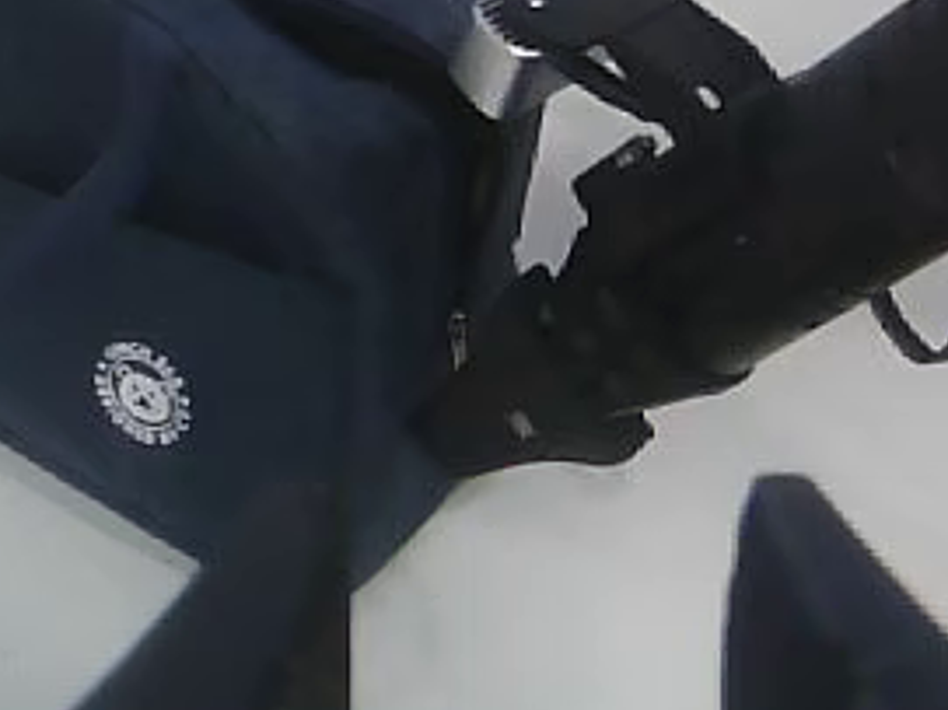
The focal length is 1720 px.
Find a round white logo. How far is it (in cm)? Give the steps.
Pixel: (141, 393)
Endpoints: (104, 354), (183, 433)
Size in pixels = √((183 - 104)² + (433 - 354)²) = 112 px
Actual size ≈ 3.2 cm
Depth = focal length × actual size / size in pixels = 1720 × 3.2 / 112 = 49.1 cm
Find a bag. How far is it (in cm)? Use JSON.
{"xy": [141, 183], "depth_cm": 44.5}
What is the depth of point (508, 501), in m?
0.564
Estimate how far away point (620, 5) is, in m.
0.455
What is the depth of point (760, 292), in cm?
44.3
